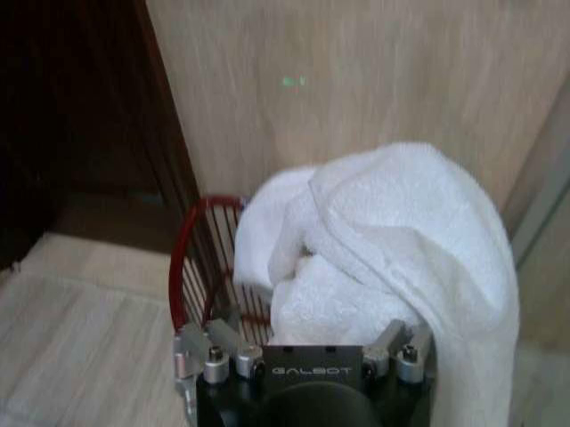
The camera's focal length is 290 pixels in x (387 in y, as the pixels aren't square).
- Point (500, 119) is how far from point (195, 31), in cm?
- That's roughly 35.8 centimetres.
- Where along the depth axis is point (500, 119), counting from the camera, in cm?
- Its depth is about 31.4 centimetres.
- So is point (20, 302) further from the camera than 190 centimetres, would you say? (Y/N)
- N
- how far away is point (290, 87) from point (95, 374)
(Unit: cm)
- It's about 76.8 centimetres.
